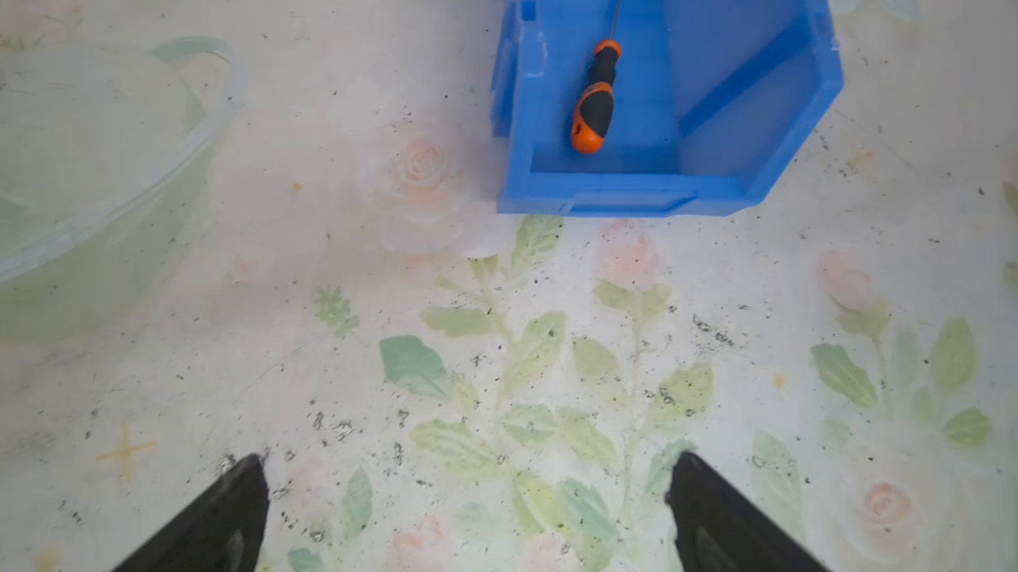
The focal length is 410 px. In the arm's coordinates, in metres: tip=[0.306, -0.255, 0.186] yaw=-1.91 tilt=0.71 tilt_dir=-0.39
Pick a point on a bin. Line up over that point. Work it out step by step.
Bin: at (744, 20)
Where the gripper would land: (456, 404)
Offset right in the image ≈ 0.171 m
Offset up in the image ≈ 0.212 m
Image right, in the arm's axes = (cos(yaw), sin(yaw)) = (cos(-1.91), sin(-1.91)) = (-0.333, -0.943)
Image up, in the arm's axes = (-sin(yaw), cos(yaw)) = (0.943, -0.333)
Move = offset right × image right + offset up × image up = 0.171 × (-0.333, -0.943) + 0.212 × (0.943, -0.333) = (0.143, -0.232) m
Goal = tip + move = (0.306, -0.255) + (0.143, -0.232) = (0.449, -0.487) m
Length of the move = √(0.143² + (-0.232)²) = 0.273 m
Lined up to begin with (within 0.02 m)? 0.273 ≥ 0.02, so no
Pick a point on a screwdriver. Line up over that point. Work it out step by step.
Screwdriver: at (595, 96)
Where the gripper would land: (456, 404)
Offset right in the image ≈ 0.094 m
Offset up in the image ≈ 0.190 m
Image right, in the arm's axes = (cos(yaw), sin(yaw)) = (cos(-1.91), sin(-1.91)) = (-0.333, -0.943)
Image up, in the arm's axes = (-sin(yaw), cos(yaw)) = (0.943, -0.333)
Move = offset right × image right + offset up × image up = 0.094 × (-0.333, -0.943) + 0.190 × (0.943, -0.333) = (0.148, -0.152) m
Goal = tip + move = (0.306, -0.255) + (0.148, -0.152) = (0.454, -0.407) m
Length of the move = √(0.148² + (-0.152)²) = 0.212 m
Lined up to begin with (within 0.02 m)? 0.212 ≥ 0.02, so no
